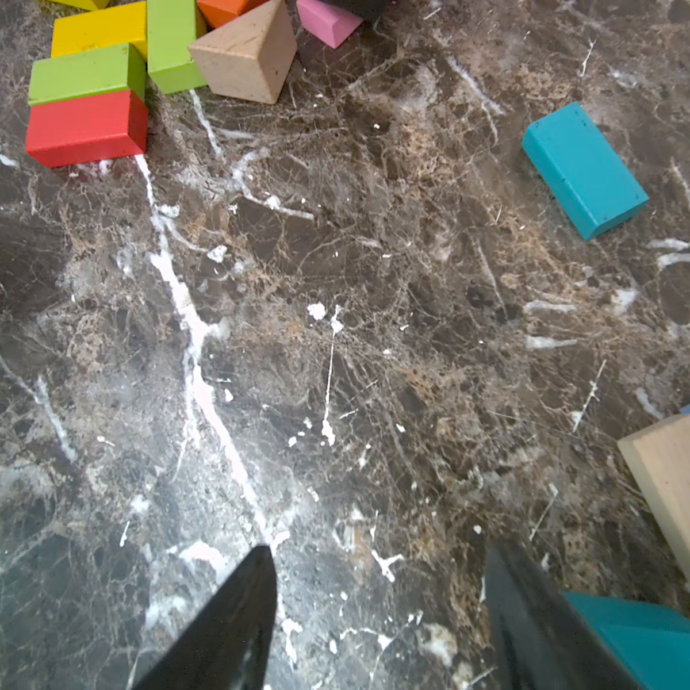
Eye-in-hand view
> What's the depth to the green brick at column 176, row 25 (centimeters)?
around 22.4 centimeters
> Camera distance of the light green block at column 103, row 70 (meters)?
around 0.221 meters
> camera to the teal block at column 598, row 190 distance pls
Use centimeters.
around 18.3 centimeters
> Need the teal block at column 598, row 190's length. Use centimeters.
around 6.2 centimeters
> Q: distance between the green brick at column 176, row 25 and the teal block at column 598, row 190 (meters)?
around 0.249 meters
